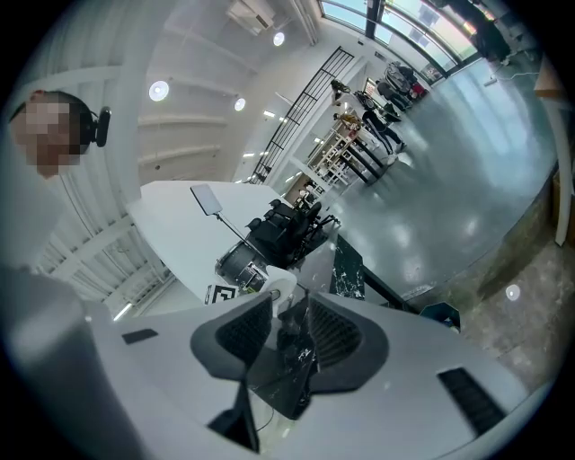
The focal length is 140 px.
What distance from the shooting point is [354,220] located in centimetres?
194.3

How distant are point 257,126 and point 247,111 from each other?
1.06 m

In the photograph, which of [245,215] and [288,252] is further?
[245,215]

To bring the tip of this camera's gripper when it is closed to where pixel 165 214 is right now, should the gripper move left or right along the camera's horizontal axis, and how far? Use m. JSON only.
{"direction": "left", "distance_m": 2.242}

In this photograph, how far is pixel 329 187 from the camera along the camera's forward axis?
617.4 cm

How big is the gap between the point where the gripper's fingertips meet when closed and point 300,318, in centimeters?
30.6

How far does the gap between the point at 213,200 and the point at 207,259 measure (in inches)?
35.94

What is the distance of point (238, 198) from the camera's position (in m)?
3.68

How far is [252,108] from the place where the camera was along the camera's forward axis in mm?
5626

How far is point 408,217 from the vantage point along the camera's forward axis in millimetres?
1003

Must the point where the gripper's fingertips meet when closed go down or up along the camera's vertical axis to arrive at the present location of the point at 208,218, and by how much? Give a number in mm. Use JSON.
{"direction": "up", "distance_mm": 211}

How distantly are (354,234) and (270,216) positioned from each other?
2.07 m

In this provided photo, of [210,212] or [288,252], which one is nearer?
[210,212]

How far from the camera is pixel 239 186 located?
4.22 m

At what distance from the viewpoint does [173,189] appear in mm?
2636

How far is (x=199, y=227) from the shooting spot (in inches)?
87.30

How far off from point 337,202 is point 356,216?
156.5 cm

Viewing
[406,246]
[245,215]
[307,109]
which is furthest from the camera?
[307,109]

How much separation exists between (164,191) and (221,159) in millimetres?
6423

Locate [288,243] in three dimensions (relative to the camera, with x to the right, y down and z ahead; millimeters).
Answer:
(-1, 285, 2200)

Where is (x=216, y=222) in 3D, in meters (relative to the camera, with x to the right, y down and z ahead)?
(-1.475, -0.084, 2.553)

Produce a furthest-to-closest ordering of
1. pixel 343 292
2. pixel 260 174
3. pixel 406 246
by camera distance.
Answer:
pixel 260 174 > pixel 406 246 > pixel 343 292

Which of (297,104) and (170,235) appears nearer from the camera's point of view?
(170,235)

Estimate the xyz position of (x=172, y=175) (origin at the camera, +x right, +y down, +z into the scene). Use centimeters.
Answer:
(-596.9, -262.2, 548.6)

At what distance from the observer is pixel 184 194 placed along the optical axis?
2.69 metres

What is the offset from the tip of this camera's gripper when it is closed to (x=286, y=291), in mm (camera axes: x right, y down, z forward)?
(-2, 158, 308)

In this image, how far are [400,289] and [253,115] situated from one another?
8622 millimetres
